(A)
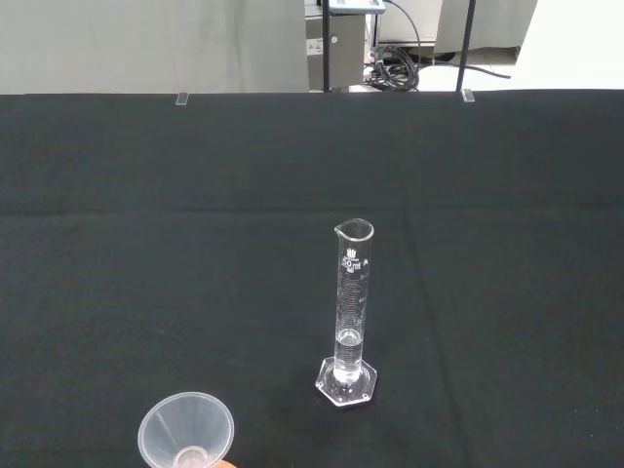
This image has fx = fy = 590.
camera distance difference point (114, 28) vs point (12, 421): 1196 millimetres.
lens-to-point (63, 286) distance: 696 millimetres.
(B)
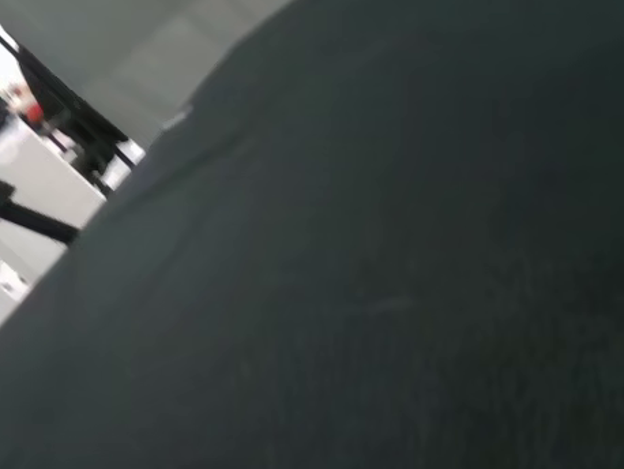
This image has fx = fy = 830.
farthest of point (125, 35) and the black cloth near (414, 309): Point (125, 35).
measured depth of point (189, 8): 1935 millimetres.
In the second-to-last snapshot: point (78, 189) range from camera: 838 millimetres.
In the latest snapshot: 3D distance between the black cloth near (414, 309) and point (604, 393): 85 millimetres.
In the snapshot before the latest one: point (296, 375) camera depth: 604 millimetres.
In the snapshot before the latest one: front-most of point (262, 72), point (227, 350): Point (227, 350).
